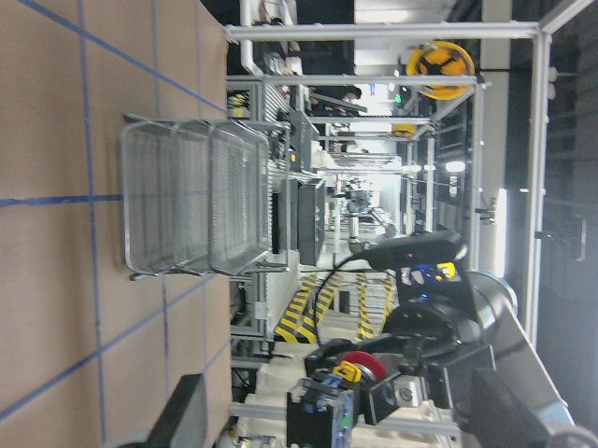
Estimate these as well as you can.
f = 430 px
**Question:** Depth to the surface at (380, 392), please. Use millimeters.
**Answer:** 344

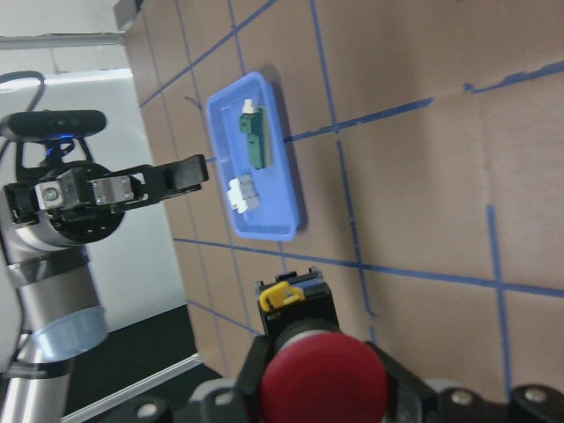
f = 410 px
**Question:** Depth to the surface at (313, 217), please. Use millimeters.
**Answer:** 694

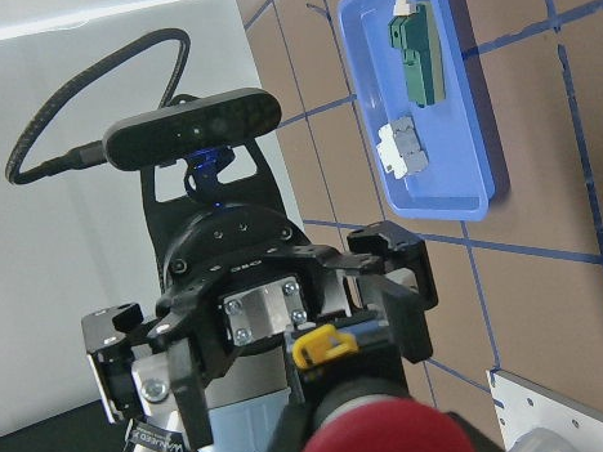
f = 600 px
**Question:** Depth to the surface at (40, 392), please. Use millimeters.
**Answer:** 2128

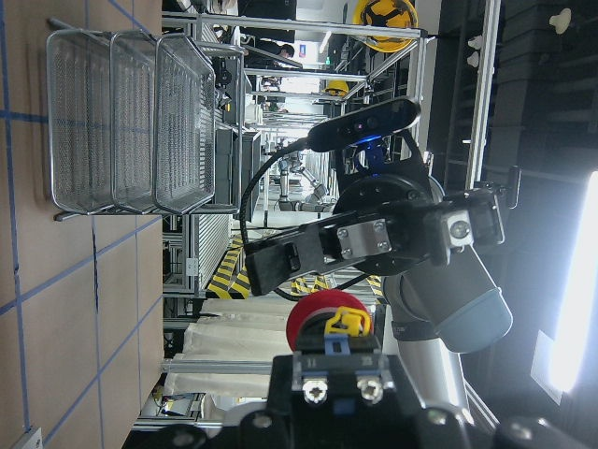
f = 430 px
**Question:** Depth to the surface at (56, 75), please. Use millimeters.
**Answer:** 628

